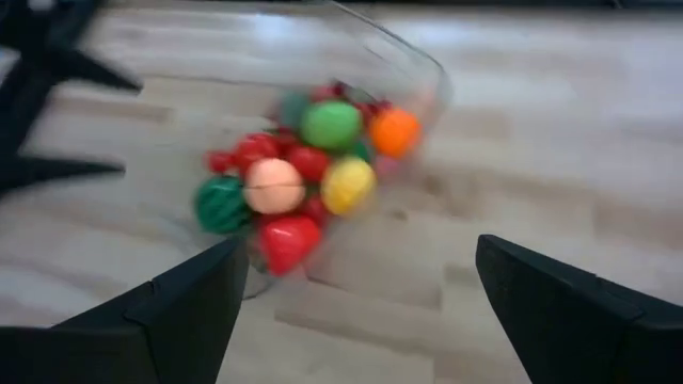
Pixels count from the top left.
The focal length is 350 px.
Left or right of the gripper: the striped dark green watermelon located at x=221, y=209?
left

you're the gripper. is the peach-coloured ball located at x=273, y=185 less than 44 cm from your fingertips?
yes

Moving forward 10 cm along where it's aimed, does the hand stay short of the striped dark green watermelon located at x=221, y=209?
yes

